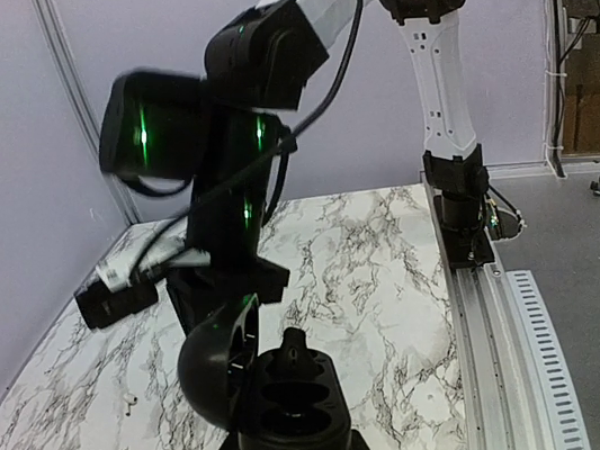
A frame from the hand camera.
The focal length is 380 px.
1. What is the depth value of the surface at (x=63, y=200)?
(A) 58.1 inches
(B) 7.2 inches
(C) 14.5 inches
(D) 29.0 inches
(D)
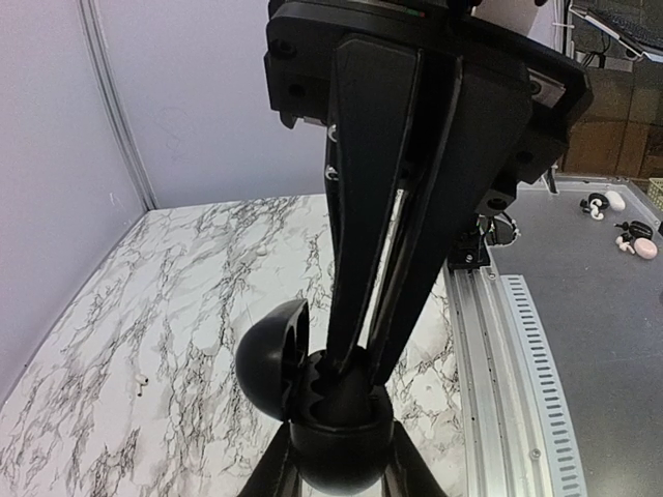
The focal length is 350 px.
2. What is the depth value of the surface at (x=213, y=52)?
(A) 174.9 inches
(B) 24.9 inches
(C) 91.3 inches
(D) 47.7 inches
(B)
